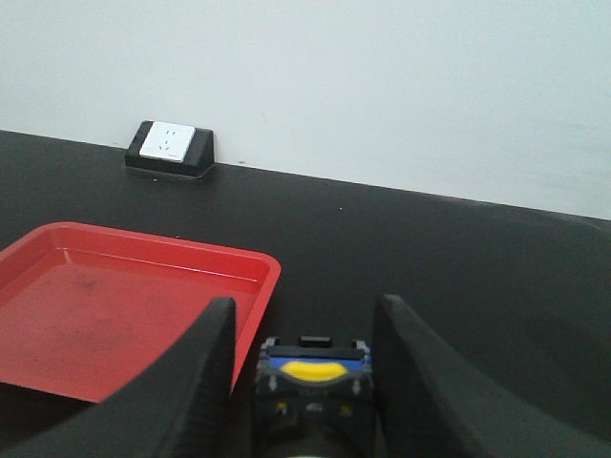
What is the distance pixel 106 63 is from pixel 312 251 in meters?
0.583

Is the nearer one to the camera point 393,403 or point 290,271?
point 393,403

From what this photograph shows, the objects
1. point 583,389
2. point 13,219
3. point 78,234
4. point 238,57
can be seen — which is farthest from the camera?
point 238,57

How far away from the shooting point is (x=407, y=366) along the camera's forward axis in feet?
0.296

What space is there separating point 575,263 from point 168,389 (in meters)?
0.786

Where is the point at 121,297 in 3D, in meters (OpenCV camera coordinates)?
(-0.217, 0.099, 0.562)

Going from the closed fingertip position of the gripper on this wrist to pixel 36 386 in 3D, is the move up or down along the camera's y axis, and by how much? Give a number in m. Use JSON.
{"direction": "down", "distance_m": 0.118}

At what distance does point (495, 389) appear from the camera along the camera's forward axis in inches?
3.09

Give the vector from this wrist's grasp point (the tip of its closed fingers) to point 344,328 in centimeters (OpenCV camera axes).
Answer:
(4.5, 10.3, 42.6)

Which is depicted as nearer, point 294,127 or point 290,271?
point 290,271

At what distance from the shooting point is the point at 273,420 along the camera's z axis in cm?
9.9

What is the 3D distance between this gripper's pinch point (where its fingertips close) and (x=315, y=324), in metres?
0.440

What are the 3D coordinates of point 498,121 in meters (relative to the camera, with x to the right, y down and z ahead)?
(0.345, -0.165, 0.847)

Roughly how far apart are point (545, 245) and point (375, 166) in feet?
1.075

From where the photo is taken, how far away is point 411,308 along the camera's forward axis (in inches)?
23.28

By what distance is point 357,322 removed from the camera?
1.835ft

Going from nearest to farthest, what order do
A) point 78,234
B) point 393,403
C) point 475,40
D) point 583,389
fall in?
1. point 393,403
2. point 583,389
3. point 78,234
4. point 475,40

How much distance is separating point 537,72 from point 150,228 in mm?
681

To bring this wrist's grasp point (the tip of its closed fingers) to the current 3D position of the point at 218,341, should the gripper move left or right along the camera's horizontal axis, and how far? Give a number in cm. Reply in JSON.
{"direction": "left", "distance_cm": 1.7}

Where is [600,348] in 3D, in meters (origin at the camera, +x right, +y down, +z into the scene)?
(0.345, 0.158, 0.556)

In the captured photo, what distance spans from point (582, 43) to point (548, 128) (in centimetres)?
14.4

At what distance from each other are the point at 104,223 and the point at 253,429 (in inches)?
26.99

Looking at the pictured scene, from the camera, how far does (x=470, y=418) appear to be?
0.224ft

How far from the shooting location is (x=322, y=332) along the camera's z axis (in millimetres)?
536

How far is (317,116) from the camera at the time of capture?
2.956 feet

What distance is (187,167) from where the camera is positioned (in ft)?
2.924
